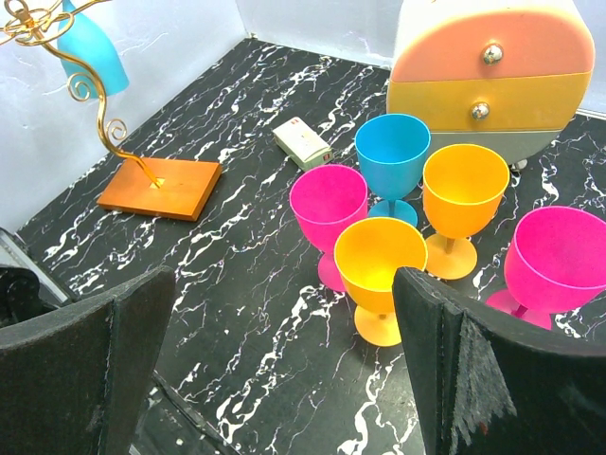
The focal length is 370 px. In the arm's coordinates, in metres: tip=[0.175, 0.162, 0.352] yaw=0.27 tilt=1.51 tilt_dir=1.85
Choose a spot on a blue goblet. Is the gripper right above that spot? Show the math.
Blue goblet: pixel (392, 141)
Going straight down, the gripper lands at: (358, 418)
Error right in the image ≈ 0.085 m
Error up in the image ≈ 0.288 m
Image right, in the arm's axes = (cos(yaw), sin(yaw)) = (cos(0.27), sin(0.27)) = (0.964, 0.267)
Image up, in the arm's axes = (-sin(yaw), cos(yaw)) = (-0.267, 0.964)
Move = error right · image right + error up · image up = 0.085 · (0.964, 0.267) + 0.288 · (-0.267, 0.964) = (0.005, 0.300) m
Target = tip + move = (0.175, 0.162) + (0.005, 0.300) = (0.180, 0.462) m
Distance to move = √(0.005² + 0.300²) = 0.300 m
Lined up (within 0.02 m)? 0.300 ≥ 0.02, so no
